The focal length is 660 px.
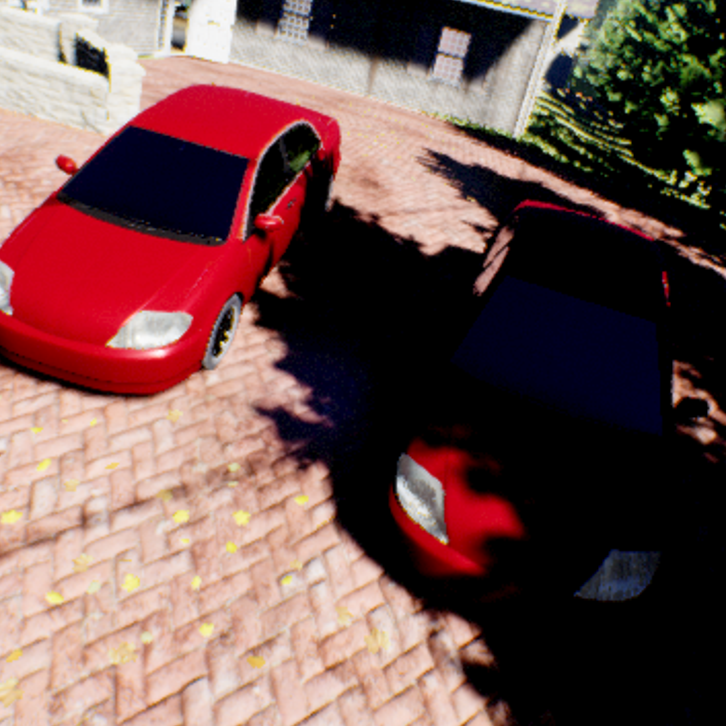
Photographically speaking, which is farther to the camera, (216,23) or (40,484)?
(216,23)

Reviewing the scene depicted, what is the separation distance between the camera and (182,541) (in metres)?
4.71

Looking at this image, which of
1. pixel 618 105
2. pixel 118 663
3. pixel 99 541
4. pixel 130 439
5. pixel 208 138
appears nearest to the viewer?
pixel 118 663

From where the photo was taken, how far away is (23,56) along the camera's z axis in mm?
8874

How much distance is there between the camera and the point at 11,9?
11391 millimetres

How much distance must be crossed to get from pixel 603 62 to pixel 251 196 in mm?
73205

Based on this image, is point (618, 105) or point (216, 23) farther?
point (618, 105)

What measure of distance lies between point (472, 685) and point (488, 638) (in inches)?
13.5

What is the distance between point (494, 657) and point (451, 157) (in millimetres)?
10333

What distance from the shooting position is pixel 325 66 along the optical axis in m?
19.7

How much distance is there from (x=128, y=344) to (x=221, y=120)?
2.65 metres

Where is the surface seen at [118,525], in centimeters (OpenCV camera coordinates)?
(-165, 107, 473)

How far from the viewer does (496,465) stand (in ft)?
14.4

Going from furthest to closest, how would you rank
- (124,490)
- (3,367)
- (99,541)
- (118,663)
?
(3,367)
(124,490)
(99,541)
(118,663)

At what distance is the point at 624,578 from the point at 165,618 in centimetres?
283

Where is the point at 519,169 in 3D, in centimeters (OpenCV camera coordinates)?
(330, -411, 1331)

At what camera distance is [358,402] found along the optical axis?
19.9ft

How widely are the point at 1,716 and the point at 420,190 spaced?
27.2 feet

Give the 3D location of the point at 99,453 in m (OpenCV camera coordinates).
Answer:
(-1.97, 0.64, 5.16)

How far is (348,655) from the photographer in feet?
14.1

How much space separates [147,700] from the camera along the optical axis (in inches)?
155

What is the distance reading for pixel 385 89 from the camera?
19.5 metres
